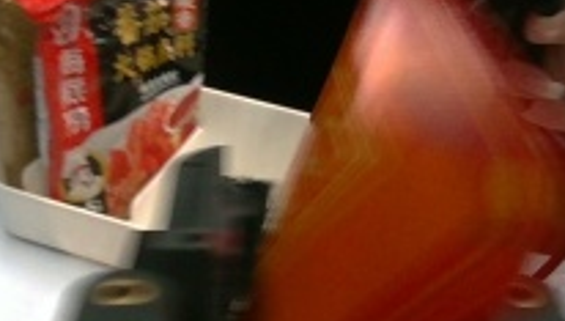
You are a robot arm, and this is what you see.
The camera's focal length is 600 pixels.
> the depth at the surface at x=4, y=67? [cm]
36.7
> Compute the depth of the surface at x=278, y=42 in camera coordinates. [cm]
73.2
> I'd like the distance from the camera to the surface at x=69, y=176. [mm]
390
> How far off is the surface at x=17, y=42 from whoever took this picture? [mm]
359
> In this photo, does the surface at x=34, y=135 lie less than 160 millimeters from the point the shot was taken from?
nope
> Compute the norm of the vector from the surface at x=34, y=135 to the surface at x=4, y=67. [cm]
5.0
